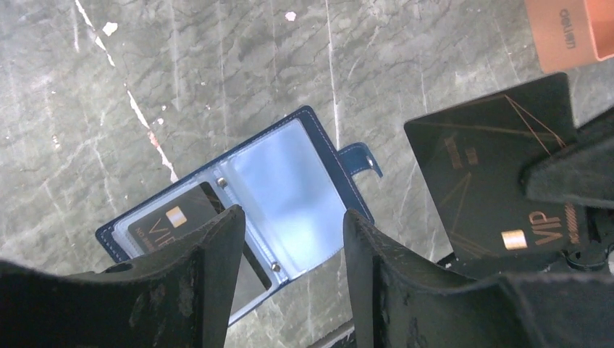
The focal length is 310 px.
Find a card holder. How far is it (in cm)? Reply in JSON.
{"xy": [282, 175], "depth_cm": 20.9}
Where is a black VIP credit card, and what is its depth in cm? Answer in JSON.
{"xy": [480, 139], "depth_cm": 11.8}
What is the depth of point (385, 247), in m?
0.094
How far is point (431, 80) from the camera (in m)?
0.248
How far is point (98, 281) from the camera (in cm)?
4.7
